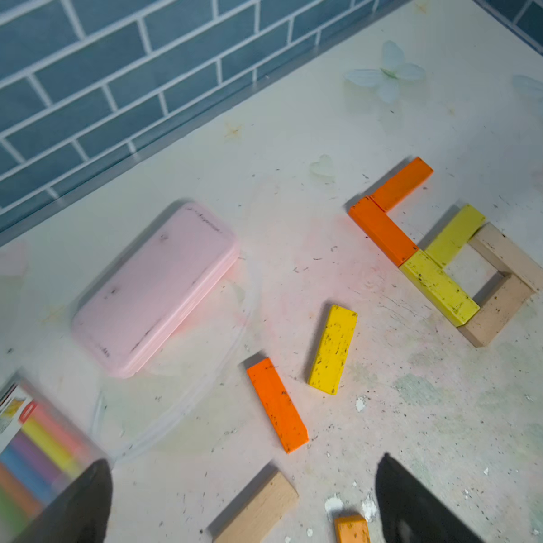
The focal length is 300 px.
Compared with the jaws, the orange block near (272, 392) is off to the right.
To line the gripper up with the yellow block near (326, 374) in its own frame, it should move 3.5 inches right and 5.3 inches down.
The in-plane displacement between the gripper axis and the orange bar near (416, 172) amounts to 8.7 inches right and 1.5 inches up.
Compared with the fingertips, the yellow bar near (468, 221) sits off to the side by 10.8 inches right.
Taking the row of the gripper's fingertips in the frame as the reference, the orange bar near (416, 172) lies above it.
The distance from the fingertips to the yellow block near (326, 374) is 9.7 inches.
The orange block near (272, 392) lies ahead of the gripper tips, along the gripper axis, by 6.9 inches.
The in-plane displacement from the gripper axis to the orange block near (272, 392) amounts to 1.2 inches right and 5.8 inches down.
